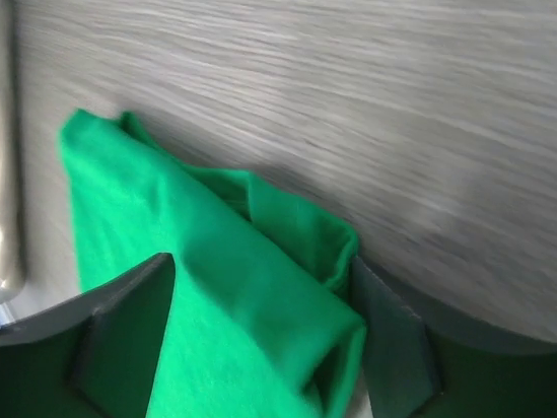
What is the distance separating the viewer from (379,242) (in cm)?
14.2

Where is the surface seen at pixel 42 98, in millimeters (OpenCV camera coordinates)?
(-213, -99, 350)

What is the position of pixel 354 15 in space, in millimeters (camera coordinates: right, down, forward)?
(26, -65, 135)

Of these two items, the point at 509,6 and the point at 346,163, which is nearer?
the point at 509,6

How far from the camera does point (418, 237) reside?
13.2 centimetres

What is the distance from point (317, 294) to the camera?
0.129m

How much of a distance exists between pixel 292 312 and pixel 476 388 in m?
0.071

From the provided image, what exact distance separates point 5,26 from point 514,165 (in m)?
0.441

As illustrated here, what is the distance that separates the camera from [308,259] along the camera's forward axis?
14.5 cm

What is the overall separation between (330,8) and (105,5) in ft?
0.581

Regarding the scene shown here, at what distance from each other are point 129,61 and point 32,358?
21.7 cm

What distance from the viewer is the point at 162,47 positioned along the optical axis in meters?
0.213

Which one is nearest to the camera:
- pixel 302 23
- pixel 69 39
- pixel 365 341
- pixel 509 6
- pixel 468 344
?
pixel 468 344

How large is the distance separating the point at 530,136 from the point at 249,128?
0.354ft

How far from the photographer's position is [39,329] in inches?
2.90

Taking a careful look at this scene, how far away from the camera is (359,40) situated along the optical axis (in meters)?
0.136

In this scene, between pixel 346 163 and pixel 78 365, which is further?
pixel 346 163

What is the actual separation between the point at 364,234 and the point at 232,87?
90mm

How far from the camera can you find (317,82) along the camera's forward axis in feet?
0.490

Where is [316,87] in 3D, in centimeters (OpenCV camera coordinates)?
(1.4, -4.5, 15.0)

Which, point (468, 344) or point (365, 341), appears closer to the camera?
point (468, 344)

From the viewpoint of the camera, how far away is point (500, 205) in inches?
4.48

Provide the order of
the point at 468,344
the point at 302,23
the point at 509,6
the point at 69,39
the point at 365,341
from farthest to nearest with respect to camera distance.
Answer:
the point at 69,39 → the point at 302,23 → the point at 365,341 → the point at 509,6 → the point at 468,344
